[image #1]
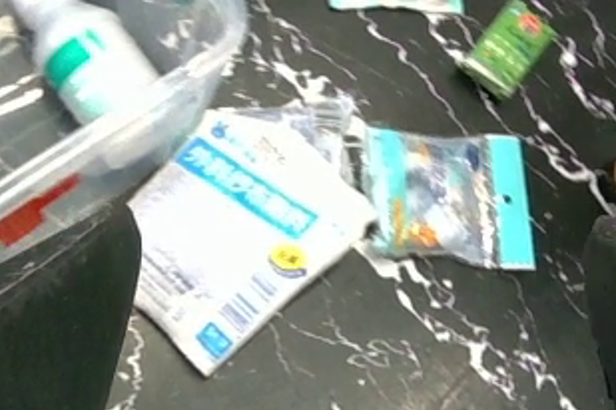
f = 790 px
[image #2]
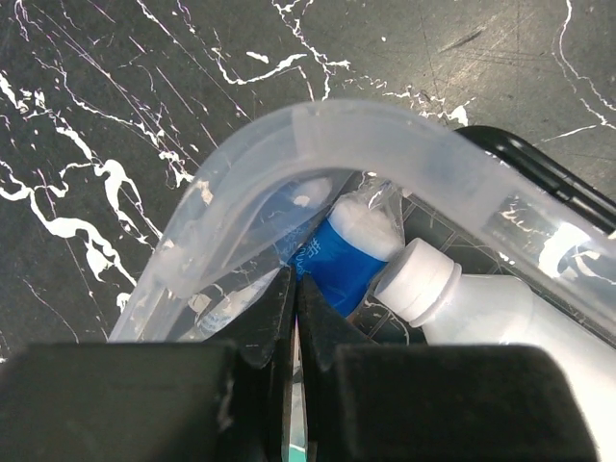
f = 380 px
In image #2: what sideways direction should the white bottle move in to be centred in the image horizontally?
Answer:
Left
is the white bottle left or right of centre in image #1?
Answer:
Left
